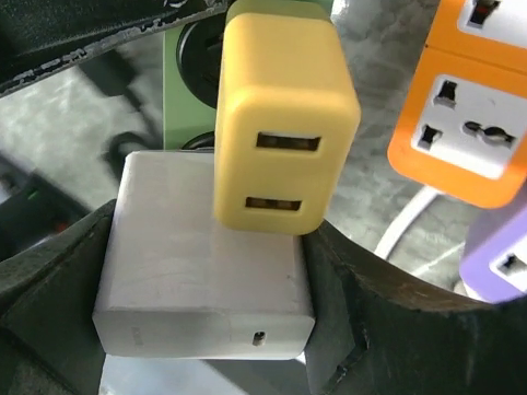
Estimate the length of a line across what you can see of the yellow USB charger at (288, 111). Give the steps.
Physical size ≈ 5.8 cm
Endpoints: (277, 233), (298, 2)
Size in the image = √((298 - 277)² + (233 - 2)²) = 232 px
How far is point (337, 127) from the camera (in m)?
0.083
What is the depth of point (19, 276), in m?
0.083
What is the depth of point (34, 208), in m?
0.479
